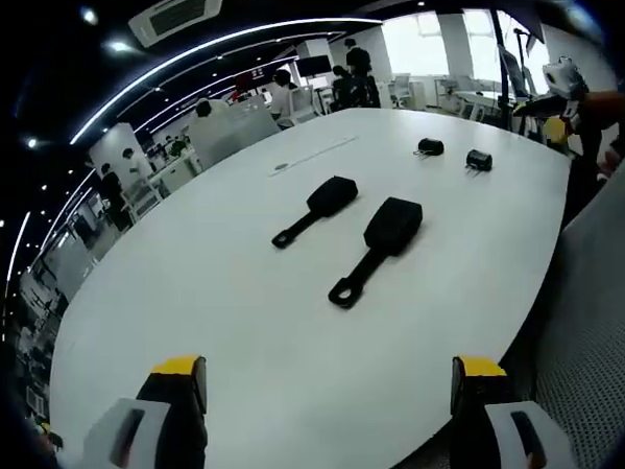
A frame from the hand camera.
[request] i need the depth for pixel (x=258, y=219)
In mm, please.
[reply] 385 millimetres
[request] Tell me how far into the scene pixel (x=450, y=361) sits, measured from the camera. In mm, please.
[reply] 135 millimetres
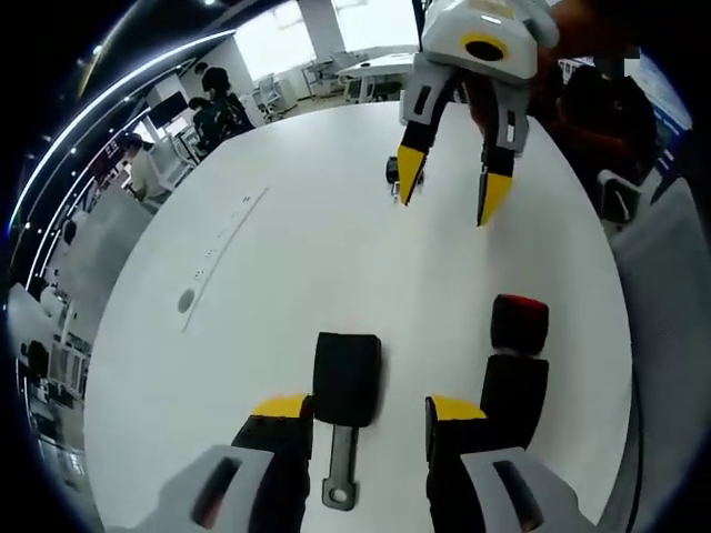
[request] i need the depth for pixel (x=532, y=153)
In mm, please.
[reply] 311 millimetres
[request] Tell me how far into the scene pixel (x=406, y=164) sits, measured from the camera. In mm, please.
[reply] 163 millimetres
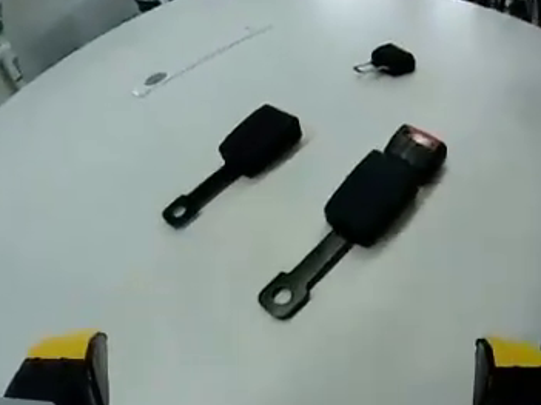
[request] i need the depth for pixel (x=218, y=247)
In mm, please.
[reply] 265 millimetres
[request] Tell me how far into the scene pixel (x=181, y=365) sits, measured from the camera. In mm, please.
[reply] 207 millimetres
